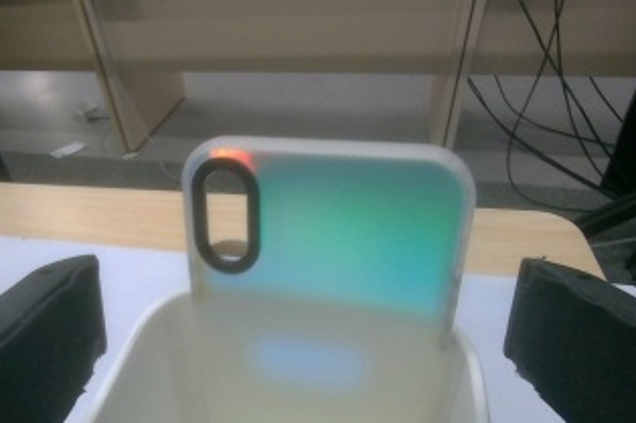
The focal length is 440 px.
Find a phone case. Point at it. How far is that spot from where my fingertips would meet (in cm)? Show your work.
Where the fingertips would meet: at (298, 269), depth ≈ 11.2 cm
Phone case: at (325, 300), depth ≈ 12.5 cm
Forward = object depth − fingertip depth = 12.5 − 11.2 = 1.3 cm
Right of the fingertips ≈ 0.9 cm
Down from the fingertips ≈ 1.0 cm
Distance = √(forward² + right² + down²) = √(1.3² + 0.9² + 1.0²) = 1.9 cm
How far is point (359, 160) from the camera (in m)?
0.107
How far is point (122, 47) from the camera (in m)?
1.517
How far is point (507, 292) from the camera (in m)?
0.260
